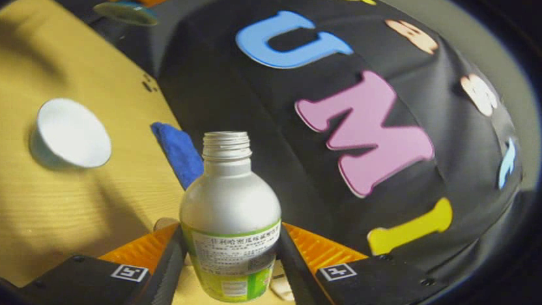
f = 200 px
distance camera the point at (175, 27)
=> 47.5 centimetres
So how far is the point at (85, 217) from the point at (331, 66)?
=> 62.5 centimetres
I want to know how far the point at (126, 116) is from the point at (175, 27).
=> 47.0 centimetres
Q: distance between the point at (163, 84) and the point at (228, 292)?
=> 67.0 centimetres
